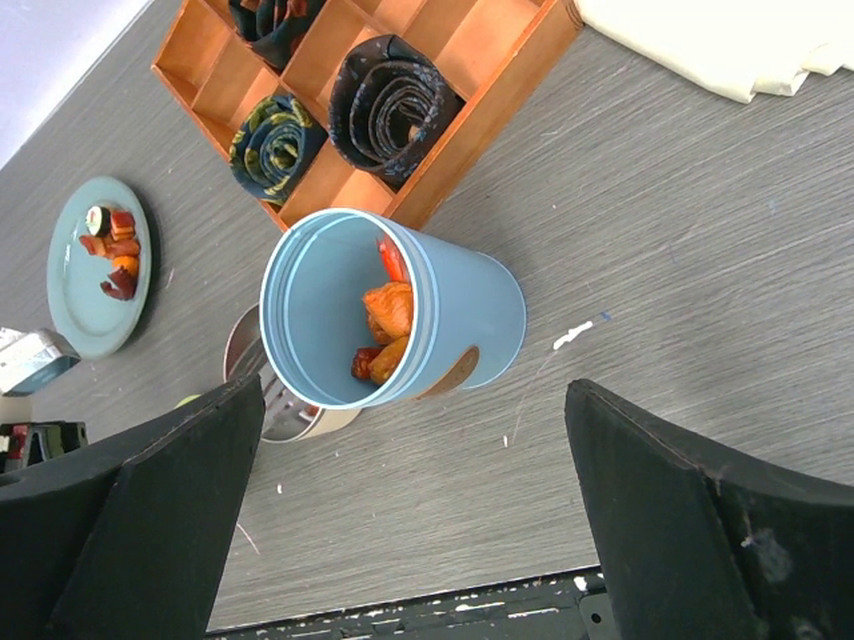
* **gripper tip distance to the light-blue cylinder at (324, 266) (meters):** 0.19
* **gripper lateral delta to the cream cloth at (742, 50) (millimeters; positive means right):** 188
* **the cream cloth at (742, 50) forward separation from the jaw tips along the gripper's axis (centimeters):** 23
